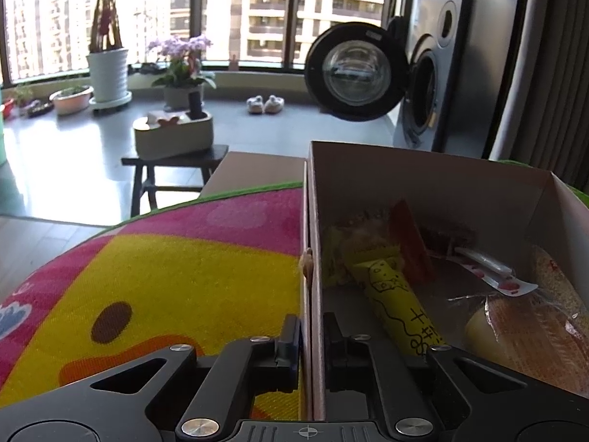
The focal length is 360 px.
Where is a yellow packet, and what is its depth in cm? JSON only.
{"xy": [398, 309], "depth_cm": 17.7}
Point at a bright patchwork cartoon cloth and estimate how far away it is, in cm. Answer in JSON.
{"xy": [204, 274], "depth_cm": 21.1}
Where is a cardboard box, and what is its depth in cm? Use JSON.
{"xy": [512, 206], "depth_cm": 24.2}
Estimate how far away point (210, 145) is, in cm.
105.3
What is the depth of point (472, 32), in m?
0.930
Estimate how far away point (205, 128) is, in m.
1.006
